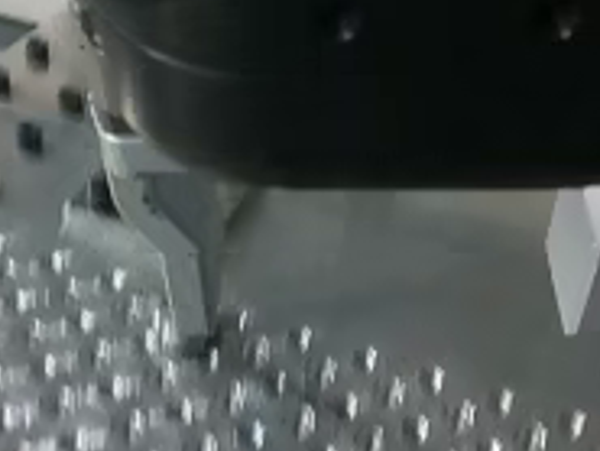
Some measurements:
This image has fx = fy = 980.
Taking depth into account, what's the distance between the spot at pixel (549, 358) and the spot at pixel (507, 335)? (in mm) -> 14 millimeters
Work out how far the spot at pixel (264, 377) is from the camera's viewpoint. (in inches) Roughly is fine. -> 11 inches
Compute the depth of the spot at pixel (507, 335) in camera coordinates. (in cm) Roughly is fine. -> 30 centimeters
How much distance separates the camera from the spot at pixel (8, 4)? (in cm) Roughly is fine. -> 182 centimeters
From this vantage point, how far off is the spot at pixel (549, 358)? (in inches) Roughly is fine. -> 11 inches
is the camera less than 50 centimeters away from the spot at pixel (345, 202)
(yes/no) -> yes
